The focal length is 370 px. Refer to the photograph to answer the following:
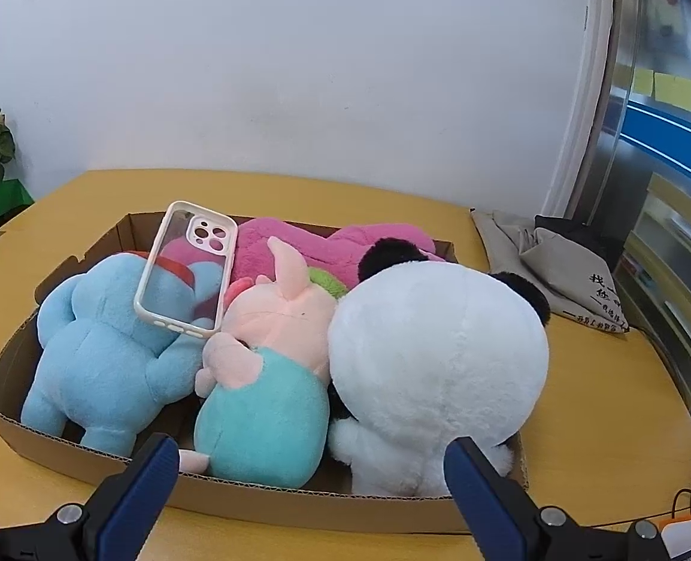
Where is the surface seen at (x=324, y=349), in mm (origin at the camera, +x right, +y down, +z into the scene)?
(-15, 50, 264)

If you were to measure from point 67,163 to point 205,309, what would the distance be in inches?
40.06

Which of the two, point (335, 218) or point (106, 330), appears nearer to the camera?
point (106, 330)

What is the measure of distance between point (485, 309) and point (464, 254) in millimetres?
479

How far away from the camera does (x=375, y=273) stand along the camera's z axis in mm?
278

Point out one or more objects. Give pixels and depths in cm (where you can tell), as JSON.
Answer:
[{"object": "magenta plush", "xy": [302, 243]}, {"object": "cardboard box", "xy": [308, 504], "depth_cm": 19.9}, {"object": "blue plush", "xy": [111, 351], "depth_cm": 24.1}, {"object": "grey cloth bag", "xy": [560, 273], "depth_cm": 58.7}, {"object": "white panda plush", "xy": [434, 351], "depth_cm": 20.8}, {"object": "clear phone case", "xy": [188, 273]}]

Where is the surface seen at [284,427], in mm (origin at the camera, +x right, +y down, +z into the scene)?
(-39, 94, 220)

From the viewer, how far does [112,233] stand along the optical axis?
0.410m

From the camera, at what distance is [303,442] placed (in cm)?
22.5

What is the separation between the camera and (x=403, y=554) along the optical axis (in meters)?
0.228

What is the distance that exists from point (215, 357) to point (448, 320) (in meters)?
0.156

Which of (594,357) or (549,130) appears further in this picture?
(549,130)

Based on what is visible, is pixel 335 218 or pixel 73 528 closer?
pixel 73 528

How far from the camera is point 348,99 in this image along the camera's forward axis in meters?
0.800

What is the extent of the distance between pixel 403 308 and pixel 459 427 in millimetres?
81

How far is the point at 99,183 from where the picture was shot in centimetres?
79.7

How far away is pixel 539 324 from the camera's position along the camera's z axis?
238 mm

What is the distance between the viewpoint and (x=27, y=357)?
0.845 ft
